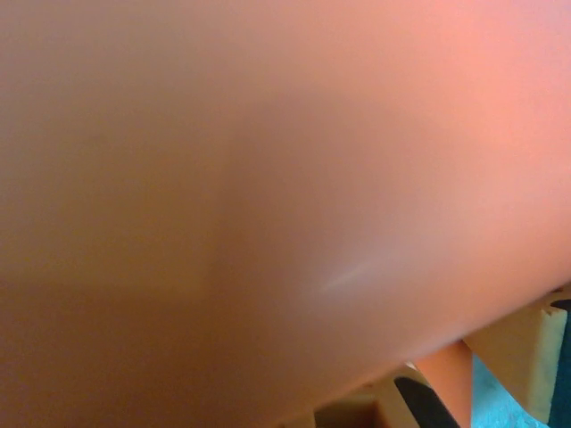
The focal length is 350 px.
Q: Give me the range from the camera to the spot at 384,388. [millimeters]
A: Close to 60 millimeters.
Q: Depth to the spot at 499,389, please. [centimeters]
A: I'd estimate 12.8 centimeters.
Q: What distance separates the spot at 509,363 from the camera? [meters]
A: 0.101 meters from the camera.
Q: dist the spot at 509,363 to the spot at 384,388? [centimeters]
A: ~6.6 centimeters
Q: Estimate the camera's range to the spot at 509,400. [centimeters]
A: 12.8 centimeters from the camera.
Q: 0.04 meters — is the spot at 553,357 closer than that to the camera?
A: Nope.
